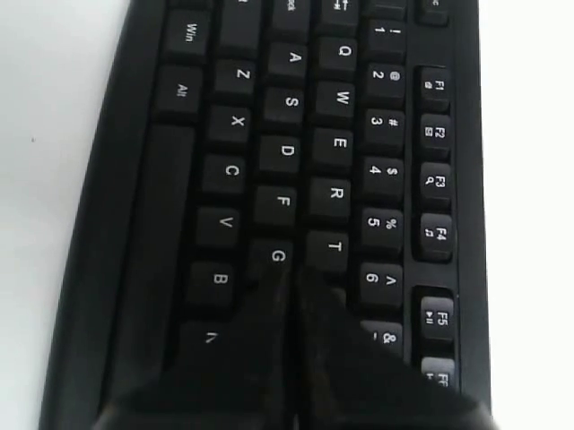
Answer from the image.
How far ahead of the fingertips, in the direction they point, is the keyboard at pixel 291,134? 5.7 centimeters in the pointing direction.
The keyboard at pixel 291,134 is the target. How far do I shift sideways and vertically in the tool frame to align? Move the gripper 0.1 centimeters to the right and 3.9 centimeters up.
